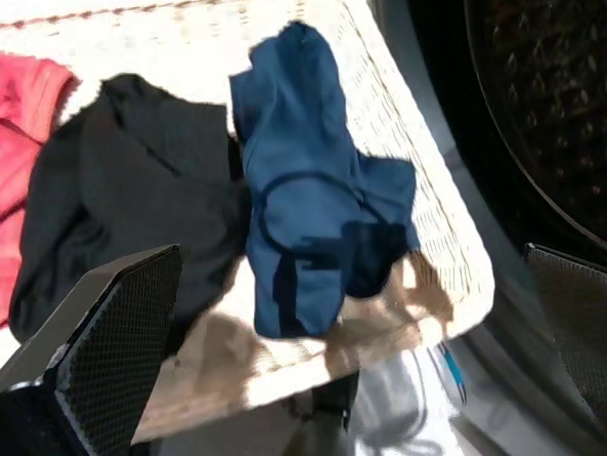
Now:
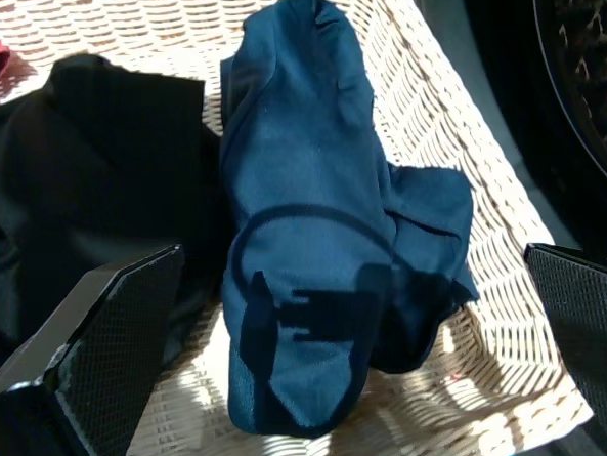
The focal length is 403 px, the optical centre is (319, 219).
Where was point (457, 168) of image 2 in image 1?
[406, 156]
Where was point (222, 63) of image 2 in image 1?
[231, 78]
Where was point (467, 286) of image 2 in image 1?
[412, 239]
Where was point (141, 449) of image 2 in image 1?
[197, 354]
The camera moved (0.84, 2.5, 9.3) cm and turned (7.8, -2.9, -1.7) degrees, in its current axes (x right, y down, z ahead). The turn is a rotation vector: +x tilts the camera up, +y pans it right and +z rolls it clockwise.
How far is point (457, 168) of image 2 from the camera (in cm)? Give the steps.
Same point in image 1: (406, 156)
Lens distortion: small
Corrected for the turn = (406, 156) rotated by (-7.8, 2.9, 1.7) degrees = (428, 214)
Disparity in y = 214 - 168 = 46 px
Pixels from centre = 214 - 219 = -5 px
Depth = (focal length * move down - pixels from centre * move ahead) / disparity = (403 * 2.5 - (-5) * 9.3) / 46 = (1007.5 - (-46.5)) / 46 = 1054 / 46 = 22.9 cm
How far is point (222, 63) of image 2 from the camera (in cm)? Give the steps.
Same point in image 1: (231, 78)
Lens distortion: small
Corrected for the turn = (231, 78) rotated by (-7.8, 2.9, 1.7) degrees = (258, 136)
Disparity in y = 136 - 63 = 73 px
Pixels from centre = 136 - 219 = -83 px
Depth = (focal length * move down - pixels from centre * move ahead) / disparity = (403 * 2.5 - (-83) * 9.3) / 73 = (1007.5 - (-771.9)) / 73 = 1779.4 / 73 = 24.4 cm
